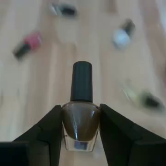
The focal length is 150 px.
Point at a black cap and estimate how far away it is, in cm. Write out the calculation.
Position in the image: (81, 85)
Opposite edges: (72, 81), (92, 81)
Size in the image = 92 - 72 = 20 px
True size ≈ 1.5 cm
Distance = focal length × true size / size in the image = 150 × 1.5 / 20 = 11.2 cm
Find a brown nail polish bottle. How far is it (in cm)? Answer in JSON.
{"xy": [80, 124], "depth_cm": 9.0}
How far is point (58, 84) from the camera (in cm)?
26.0
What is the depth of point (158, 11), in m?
0.333
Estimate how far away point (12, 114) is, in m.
0.239
